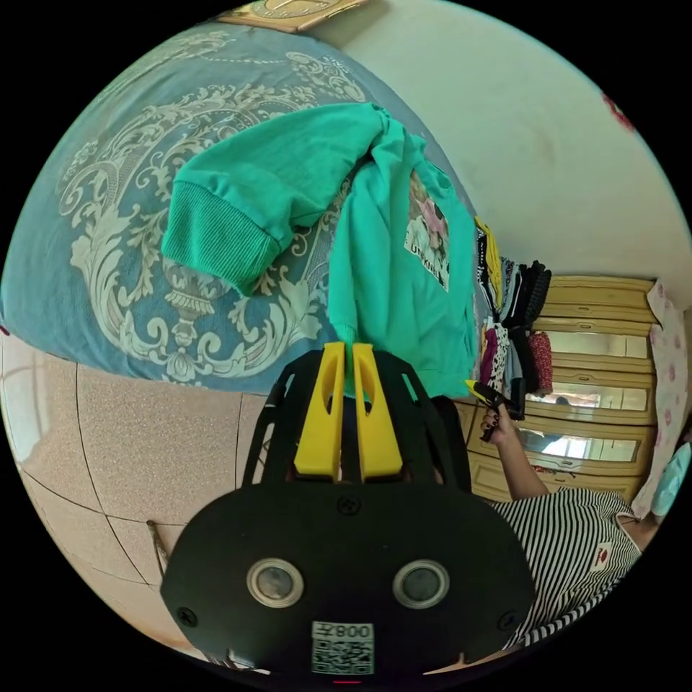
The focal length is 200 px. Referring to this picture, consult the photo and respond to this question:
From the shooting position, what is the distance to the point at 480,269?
83.4cm

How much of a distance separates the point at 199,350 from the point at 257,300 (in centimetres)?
7.7

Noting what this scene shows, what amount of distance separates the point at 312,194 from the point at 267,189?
80 millimetres

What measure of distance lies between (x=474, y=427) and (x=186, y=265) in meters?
2.064

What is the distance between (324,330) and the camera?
9.69 inches

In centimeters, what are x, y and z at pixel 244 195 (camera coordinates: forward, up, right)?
(13.9, 14.5, -9.5)

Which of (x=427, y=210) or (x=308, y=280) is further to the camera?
(x=427, y=210)

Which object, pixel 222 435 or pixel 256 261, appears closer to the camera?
pixel 256 261

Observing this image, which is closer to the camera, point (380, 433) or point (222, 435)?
point (380, 433)

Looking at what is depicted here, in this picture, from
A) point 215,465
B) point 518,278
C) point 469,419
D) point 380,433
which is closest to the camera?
point 380,433

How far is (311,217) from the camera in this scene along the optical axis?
0.214m

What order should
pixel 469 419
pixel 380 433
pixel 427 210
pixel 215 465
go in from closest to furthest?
1. pixel 380 433
2. pixel 427 210
3. pixel 215 465
4. pixel 469 419

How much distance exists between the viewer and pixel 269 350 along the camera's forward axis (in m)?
0.206

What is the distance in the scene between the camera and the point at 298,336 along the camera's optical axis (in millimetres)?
225

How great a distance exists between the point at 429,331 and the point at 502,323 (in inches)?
42.87

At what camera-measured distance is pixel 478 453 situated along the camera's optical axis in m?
1.460

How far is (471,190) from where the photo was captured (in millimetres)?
769

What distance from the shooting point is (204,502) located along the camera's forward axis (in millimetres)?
590

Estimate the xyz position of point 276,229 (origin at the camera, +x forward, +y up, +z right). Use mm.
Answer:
(169, 120, -70)

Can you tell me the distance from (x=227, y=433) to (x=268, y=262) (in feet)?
2.487

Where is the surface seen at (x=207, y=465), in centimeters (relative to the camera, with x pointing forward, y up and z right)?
(61.6, -44.9, -56.3)

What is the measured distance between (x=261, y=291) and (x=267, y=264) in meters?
0.030

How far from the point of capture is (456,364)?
0.542 metres
